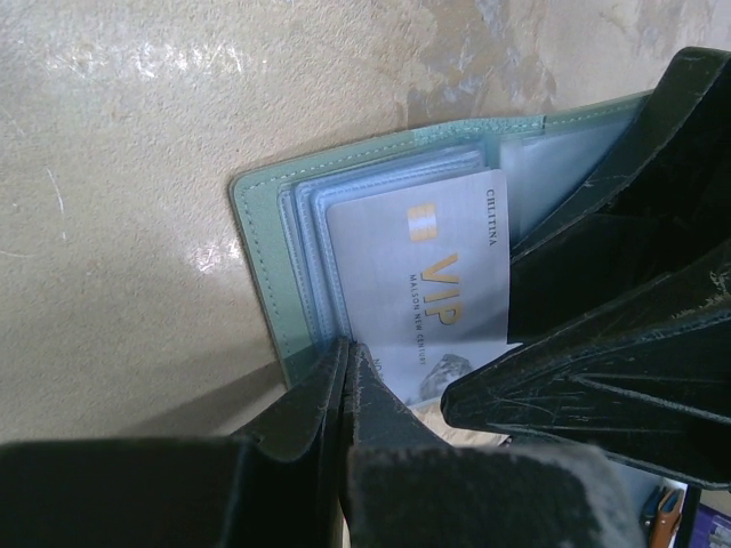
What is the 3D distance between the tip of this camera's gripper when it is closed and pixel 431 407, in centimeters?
8.0

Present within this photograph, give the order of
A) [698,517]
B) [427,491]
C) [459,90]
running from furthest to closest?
[698,517], [459,90], [427,491]

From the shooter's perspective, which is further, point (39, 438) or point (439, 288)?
point (439, 288)

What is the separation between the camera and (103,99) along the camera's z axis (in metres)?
0.093

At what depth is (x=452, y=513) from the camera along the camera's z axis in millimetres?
30

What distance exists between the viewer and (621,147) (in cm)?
14.3

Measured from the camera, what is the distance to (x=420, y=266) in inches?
5.42

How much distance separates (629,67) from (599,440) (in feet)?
0.749

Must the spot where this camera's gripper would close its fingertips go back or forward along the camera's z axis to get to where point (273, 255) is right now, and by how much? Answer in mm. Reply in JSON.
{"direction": "back", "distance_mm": 21}

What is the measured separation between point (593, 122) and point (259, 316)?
0.399 feet

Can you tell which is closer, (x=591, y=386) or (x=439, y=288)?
(x=591, y=386)

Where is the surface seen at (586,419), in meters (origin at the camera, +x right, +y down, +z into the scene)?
(0.061, 0.041, 0.127)

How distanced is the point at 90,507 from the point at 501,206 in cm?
12.5

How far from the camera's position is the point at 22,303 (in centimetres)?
9.4

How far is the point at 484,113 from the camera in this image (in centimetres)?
17.9

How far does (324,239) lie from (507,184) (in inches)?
2.48

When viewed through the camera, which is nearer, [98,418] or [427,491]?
[427,491]

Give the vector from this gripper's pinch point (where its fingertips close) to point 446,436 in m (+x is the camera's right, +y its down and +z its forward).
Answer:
(0.045, 0.057, 0.078)

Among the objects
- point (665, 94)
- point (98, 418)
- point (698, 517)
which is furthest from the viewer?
point (698, 517)

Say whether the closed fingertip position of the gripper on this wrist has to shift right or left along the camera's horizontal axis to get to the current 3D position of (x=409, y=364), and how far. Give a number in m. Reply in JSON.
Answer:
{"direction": "right", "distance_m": 0.021}

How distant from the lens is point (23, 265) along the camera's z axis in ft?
0.302

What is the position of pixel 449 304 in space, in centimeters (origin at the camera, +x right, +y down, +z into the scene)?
(2.5, 0.9, 14.6)

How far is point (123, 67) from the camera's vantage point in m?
0.094

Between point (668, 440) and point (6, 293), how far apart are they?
171mm

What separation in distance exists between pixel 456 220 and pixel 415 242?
14 millimetres

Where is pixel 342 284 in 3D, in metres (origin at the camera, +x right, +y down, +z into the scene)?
(-0.009, 0.002, 0.135)

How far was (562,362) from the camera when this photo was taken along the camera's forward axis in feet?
0.371
